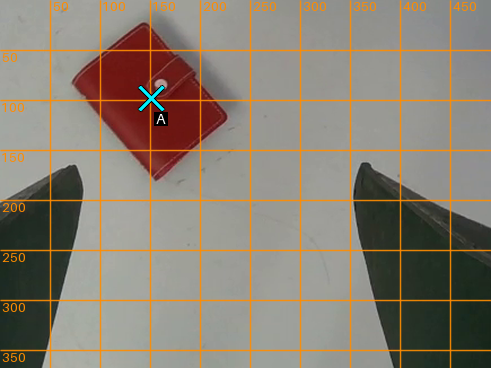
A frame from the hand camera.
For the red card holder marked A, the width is 4 inches.
